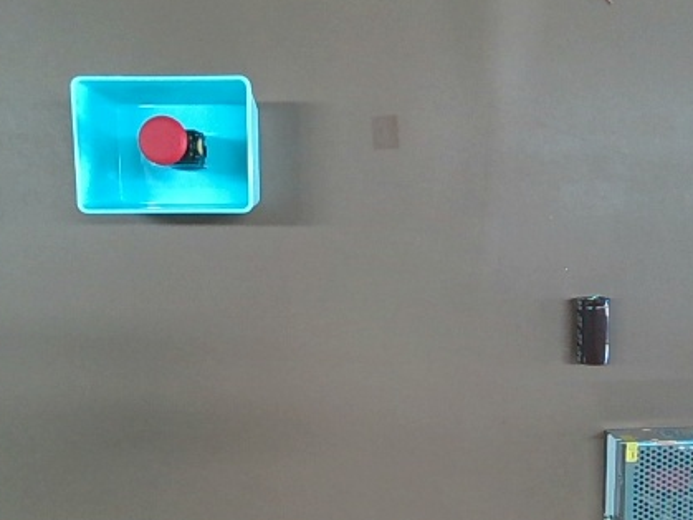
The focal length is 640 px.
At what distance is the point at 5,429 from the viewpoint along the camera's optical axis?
623 millimetres

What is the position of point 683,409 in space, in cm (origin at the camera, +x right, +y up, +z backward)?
(32.8, -14.5, -59.6)

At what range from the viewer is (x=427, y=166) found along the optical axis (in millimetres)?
596

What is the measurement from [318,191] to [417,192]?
9.2cm

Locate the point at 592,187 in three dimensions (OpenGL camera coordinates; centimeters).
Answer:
(22.9, 6.6, -59.0)

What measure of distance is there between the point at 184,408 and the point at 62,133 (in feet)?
0.911

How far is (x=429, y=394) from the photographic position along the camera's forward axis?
605 millimetres

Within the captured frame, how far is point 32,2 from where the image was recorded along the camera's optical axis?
604 mm

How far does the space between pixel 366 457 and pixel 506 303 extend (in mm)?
201

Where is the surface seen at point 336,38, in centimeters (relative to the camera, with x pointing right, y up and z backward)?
(-0.8, 19.7, -59.4)

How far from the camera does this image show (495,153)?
1.944ft

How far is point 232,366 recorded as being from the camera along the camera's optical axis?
611 millimetres

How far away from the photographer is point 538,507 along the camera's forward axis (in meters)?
0.606

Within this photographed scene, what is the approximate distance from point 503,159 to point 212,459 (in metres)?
0.397

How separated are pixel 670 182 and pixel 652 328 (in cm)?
13.7

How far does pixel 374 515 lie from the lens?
0.613 m

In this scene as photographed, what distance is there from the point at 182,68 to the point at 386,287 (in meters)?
0.271

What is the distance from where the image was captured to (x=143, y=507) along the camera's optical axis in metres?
0.621
